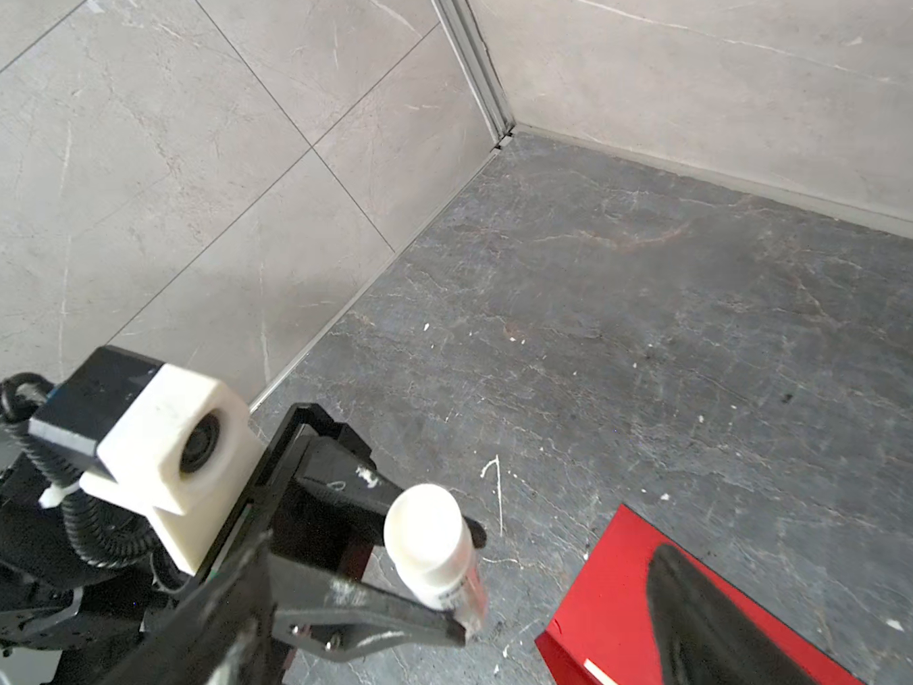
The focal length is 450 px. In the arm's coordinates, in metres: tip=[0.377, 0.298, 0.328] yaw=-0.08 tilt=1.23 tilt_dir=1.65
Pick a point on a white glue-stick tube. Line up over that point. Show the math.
White glue-stick tube: at (427, 534)
Where the gripper would land: (647, 676)
Gap right in the image: about -0.023 m
Gap up in the image: about 0.016 m
Image right, in the arm's axes = (cos(yaw), sin(yaw)) = (cos(-0.08), sin(-0.08)) = (0.997, -0.080)
Image up, in the arm's axes = (-sin(yaw), cos(yaw)) = (0.080, 0.997)
Move = gap right * image right + gap up * image up = -0.023 * (0.997, -0.080) + 0.016 * (0.080, 0.997) = (-0.022, 0.018) m
Goal = tip + move = (0.377, 0.298) + (-0.022, 0.018) = (0.355, 0.316) m
Distance to move = sqrt((-0.022)^2 + 0.018^2) = 0.028 m
Lined up already (within 0.02 m)? 0.028 >= 0.02, so no
